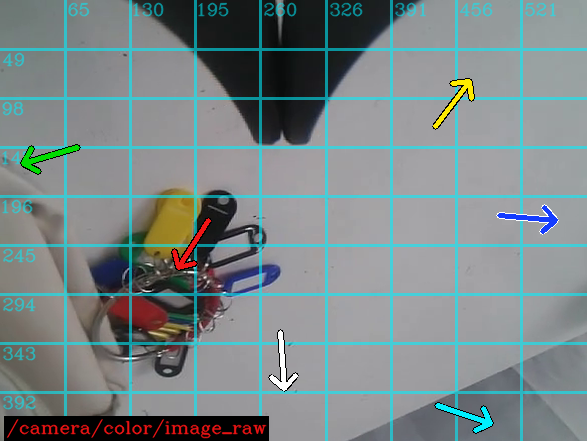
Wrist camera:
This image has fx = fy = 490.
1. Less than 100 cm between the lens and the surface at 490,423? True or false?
true
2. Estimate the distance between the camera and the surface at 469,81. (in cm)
31.4
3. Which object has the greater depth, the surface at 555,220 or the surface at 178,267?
surface at 555,220
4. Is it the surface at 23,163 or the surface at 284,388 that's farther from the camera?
surface at 284,388
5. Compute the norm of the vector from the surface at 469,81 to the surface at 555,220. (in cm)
23.7
